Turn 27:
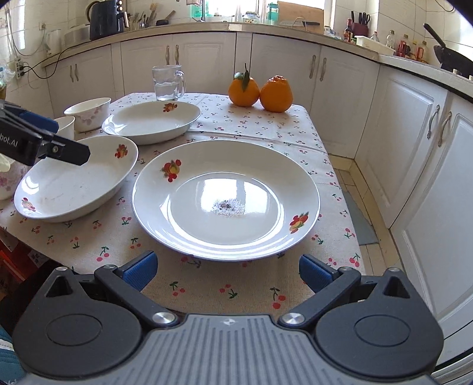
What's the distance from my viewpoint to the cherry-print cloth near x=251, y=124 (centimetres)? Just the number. 42.3
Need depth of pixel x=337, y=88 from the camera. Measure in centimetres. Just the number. 103.9
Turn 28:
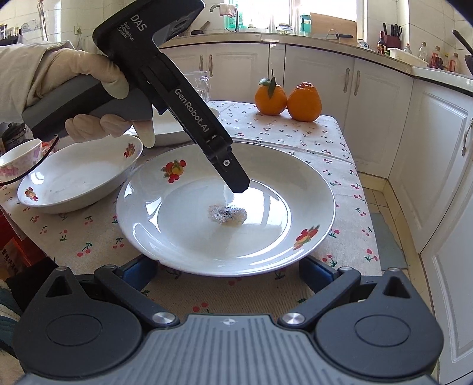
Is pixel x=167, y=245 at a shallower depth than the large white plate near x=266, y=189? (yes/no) yes
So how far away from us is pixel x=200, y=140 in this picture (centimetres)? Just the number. 14.1
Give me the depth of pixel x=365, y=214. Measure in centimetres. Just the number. 20.3
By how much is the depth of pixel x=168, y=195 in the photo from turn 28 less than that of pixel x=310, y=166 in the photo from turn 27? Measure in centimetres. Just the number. 10.9
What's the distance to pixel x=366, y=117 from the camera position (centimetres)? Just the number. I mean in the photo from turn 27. 109.8
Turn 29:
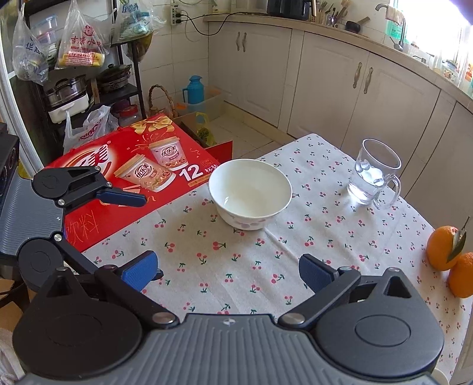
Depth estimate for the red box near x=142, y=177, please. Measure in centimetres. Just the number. 41.2
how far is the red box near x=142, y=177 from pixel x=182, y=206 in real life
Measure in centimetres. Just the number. 14.1
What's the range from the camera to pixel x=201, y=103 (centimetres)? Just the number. 142.1
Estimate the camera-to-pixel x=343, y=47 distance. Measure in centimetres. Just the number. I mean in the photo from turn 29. 75.5
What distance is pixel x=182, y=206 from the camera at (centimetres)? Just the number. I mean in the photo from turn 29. 33.1
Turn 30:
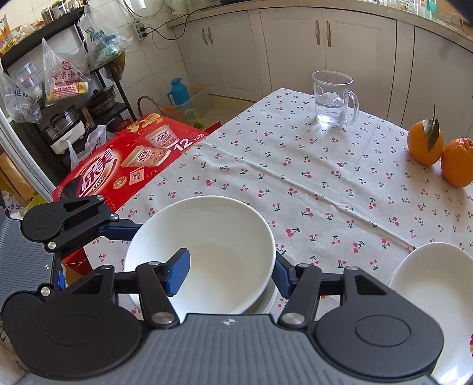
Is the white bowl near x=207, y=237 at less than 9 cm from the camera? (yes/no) no
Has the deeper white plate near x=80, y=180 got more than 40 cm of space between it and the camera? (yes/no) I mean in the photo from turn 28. no
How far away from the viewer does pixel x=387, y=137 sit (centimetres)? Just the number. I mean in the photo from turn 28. 100.4
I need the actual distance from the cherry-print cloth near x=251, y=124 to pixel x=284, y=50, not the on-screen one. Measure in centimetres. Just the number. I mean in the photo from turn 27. 90.2
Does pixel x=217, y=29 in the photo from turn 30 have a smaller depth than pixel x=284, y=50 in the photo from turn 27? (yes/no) no
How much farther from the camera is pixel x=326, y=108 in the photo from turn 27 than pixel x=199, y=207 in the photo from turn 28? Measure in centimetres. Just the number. 94.3
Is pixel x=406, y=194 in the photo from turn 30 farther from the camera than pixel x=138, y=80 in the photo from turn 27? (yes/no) no
